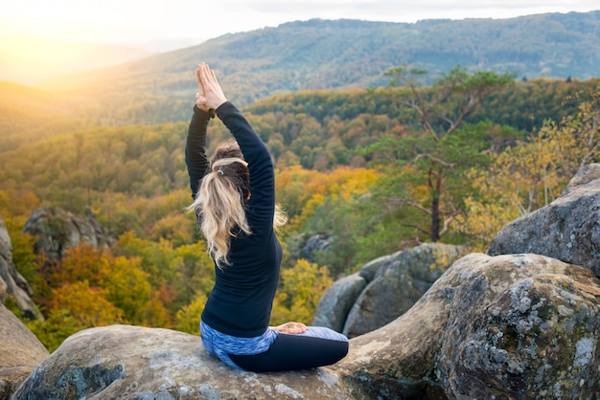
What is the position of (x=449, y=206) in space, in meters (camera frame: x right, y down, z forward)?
(8.44, 0.35, 25.11)

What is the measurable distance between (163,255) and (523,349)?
179 ft

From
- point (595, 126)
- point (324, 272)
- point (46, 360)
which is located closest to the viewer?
point (46, 360)

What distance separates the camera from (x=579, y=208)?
558cm

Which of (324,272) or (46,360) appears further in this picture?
(324,272)

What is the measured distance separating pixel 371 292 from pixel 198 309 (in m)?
19.6

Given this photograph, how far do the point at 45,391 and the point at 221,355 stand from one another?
7.15ft

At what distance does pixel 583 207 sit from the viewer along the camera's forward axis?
18.1 ft

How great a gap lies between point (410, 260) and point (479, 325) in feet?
46.5

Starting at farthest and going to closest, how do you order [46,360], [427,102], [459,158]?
[427,102] → [459,158] → [46,360]

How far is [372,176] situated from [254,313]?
68.6 m

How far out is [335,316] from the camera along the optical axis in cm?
2058

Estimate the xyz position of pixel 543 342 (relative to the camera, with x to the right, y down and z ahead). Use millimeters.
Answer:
(2302, 1343, 4184)

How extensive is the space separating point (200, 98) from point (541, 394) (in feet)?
14.5

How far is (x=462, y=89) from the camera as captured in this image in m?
25.5

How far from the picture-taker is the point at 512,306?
4.32m

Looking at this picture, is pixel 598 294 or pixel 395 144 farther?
pixel 395 144

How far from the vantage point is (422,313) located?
635 cm

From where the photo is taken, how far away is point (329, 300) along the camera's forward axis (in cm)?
2156

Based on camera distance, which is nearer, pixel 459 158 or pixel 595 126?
pixel 595 126

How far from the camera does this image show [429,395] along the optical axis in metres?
5.65

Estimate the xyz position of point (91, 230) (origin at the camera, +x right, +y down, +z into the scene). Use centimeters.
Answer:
(-2491, 361, 5297)

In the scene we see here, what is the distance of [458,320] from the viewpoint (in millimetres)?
5207
